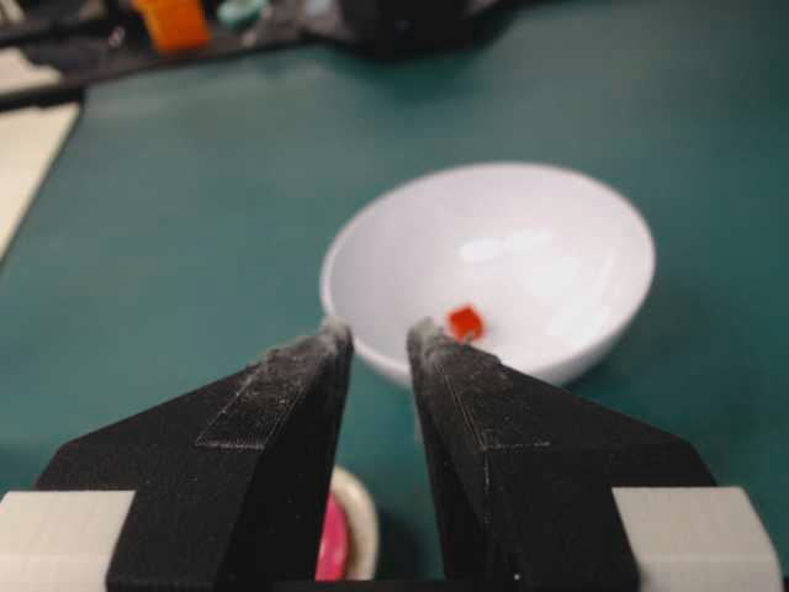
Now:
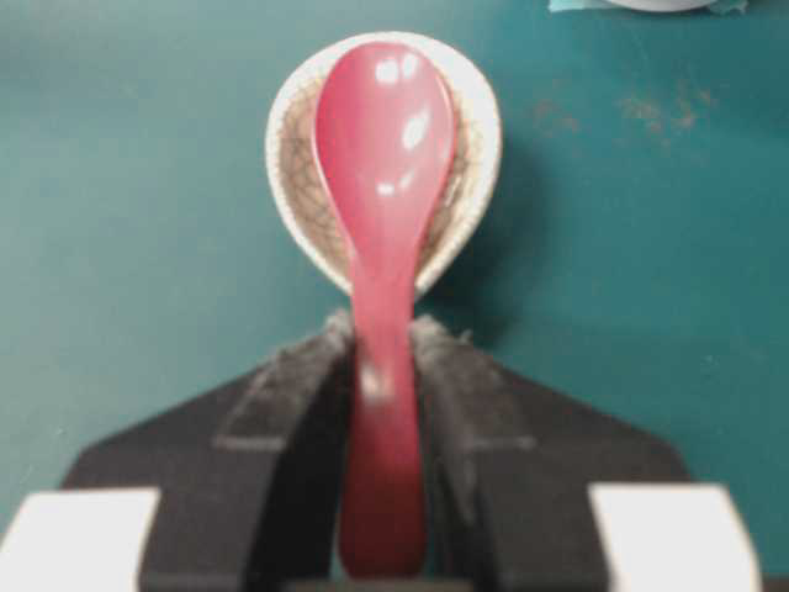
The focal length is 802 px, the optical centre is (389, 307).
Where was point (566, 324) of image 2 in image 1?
out of view
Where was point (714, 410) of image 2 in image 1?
out of view
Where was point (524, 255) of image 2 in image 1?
out of view
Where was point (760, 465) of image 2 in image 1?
out of view
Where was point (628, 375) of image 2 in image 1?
out of view
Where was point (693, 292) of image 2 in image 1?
out of view
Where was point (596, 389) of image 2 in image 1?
out of view
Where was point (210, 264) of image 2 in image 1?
out of view
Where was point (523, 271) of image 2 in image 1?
out of view
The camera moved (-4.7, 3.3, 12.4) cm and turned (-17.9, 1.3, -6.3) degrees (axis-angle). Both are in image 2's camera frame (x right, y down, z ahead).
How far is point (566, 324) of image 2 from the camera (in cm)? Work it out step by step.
Same point in image 1: out of view, so can't triangulate
Depth by eye ≈ 22.1 cm
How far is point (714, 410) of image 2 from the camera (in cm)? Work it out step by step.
Same point in image 1: out of view, so can't triangulate
Depth by eye ≈ 20.5 cm
